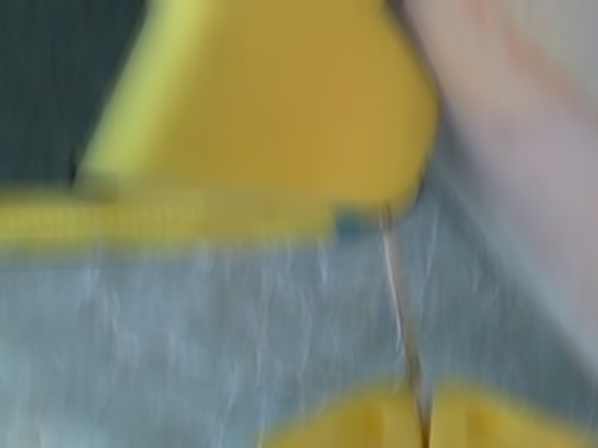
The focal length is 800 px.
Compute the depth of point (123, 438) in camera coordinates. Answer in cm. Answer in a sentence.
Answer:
It's 21.9 cm away.
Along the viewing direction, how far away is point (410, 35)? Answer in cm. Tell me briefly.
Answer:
9.1 cm, roughly.
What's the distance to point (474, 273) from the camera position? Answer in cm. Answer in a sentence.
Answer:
I'd say 18.7 cm.
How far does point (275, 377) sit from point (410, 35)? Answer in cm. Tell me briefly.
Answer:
Somewhere around 12.8 cm.
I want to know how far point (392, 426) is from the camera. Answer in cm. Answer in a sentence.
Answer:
The depth is 8.3 cm.
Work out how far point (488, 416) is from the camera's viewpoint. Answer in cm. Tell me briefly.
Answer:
Approximately 8.4 cm.
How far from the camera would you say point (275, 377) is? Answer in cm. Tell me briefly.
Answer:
Maybe 20.3 cm.
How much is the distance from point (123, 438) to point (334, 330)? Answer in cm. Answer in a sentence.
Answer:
They're about 6.2 cm apart.
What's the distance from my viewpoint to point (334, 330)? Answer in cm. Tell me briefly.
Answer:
Roughly 20.0 cm from the viewpoint.
